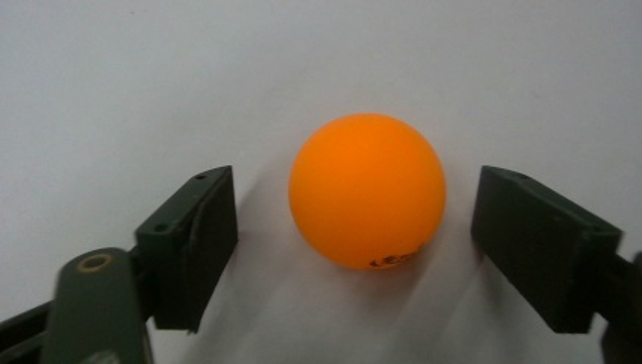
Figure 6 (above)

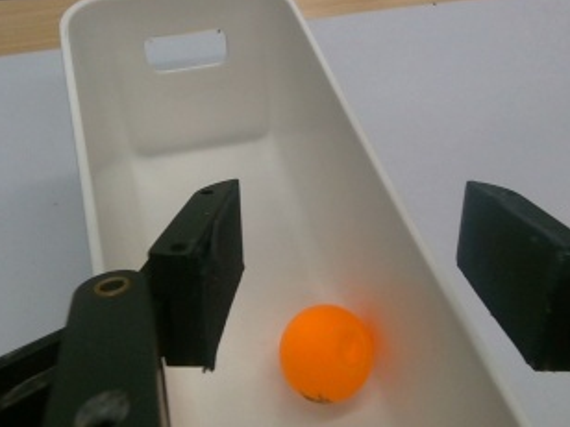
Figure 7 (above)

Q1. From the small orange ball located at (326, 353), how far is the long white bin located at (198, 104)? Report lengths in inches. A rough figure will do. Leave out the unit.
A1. 6

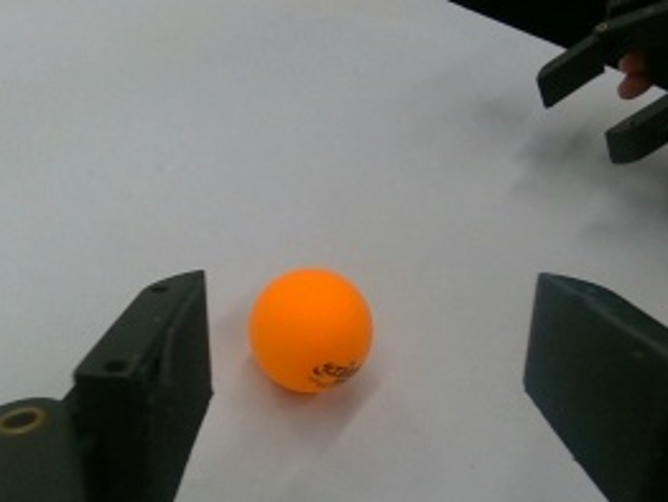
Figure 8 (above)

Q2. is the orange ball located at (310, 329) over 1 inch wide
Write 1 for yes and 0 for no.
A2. 1

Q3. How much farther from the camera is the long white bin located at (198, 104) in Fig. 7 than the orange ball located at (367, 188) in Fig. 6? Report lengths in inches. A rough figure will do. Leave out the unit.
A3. 6

